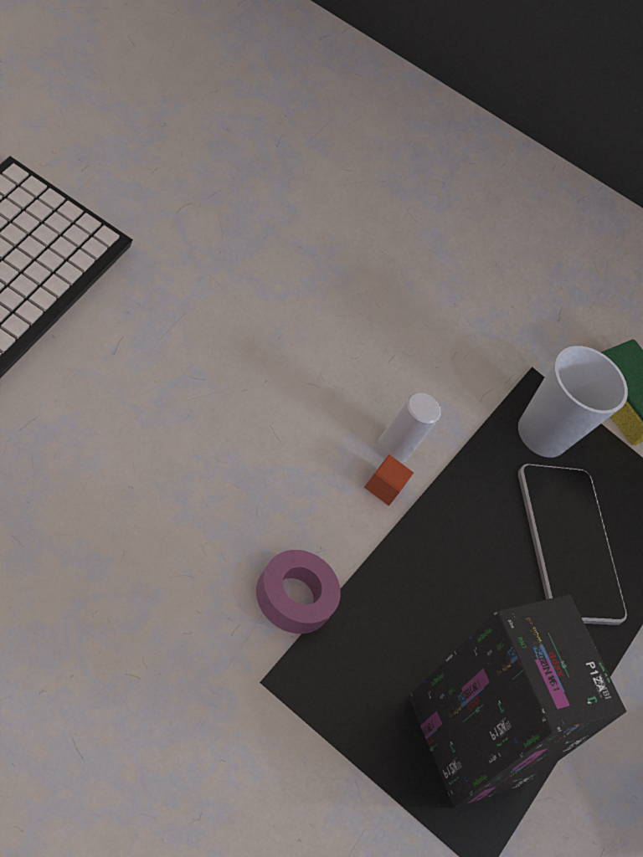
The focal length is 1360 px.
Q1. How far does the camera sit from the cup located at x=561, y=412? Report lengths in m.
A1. 1.167

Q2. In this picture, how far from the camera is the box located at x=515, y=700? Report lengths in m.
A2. 0.916

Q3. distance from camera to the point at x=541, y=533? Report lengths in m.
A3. 1.164

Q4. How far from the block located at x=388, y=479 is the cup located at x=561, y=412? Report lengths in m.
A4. 0.169

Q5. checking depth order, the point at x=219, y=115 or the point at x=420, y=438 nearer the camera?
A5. point at x=420, y=438

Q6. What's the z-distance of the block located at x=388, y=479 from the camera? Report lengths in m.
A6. 1.116

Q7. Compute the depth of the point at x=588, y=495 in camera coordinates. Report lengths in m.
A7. 1.207

